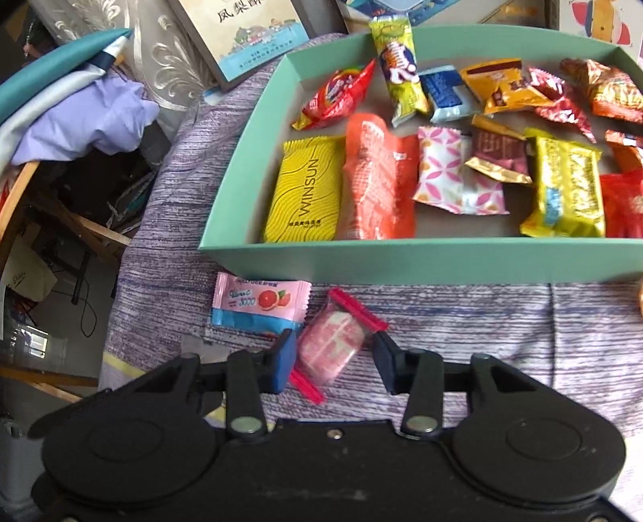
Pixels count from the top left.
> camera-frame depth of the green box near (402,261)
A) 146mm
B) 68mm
A
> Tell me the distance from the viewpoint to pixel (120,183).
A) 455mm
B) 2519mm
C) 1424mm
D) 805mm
D
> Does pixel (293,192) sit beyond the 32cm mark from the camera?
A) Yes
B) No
B
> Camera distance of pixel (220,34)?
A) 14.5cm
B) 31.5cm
B
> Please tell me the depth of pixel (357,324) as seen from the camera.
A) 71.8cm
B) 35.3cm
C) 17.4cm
C
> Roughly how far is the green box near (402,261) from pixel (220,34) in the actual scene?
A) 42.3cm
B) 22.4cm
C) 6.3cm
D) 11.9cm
A
